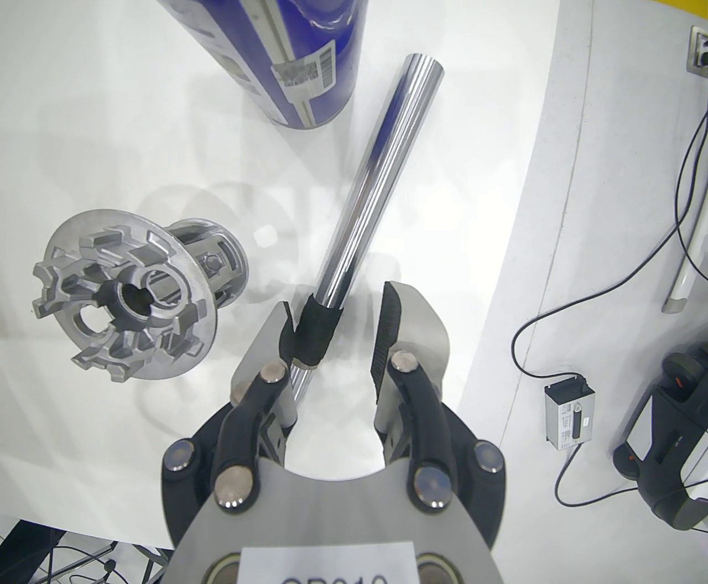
Q1. How big is the depth gap between the spot at (533, 566) and the spot at (602, 344)? Roughly is fine.
A1. 0.43 metres

Q2. Tell me the distance from the viewpoint to the spot at (599, 155). Roughly is fine.
A2. 0.59 metres

Q3. I want to know how far the spot at (569, 225) is from the camera. Roughly is fine.
A3. 0.65 metres

Q4. Given 0.44 metres, is the spot at (511, 337) nearer the camera than that? Write 1 for yes and 0 for no.
A4. 0

Q5. What's the distance to the spot at (508, 318) from the camera position? Roughly is fine.
A5. 0.75 metres

